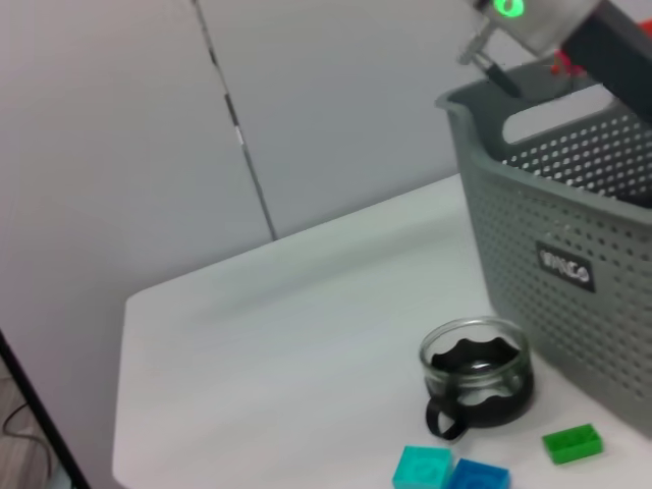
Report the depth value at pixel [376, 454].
Its depth is about 0.438 metres.
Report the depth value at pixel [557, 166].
Its depth is about 0.573 metres.
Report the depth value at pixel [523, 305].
Its depth is about 0.476 metres.
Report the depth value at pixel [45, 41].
Its depth is about 0.774 metres.
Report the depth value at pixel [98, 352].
Its depth is about 0.912 metres.
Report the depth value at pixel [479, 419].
Its depth is about 0.422 metres.
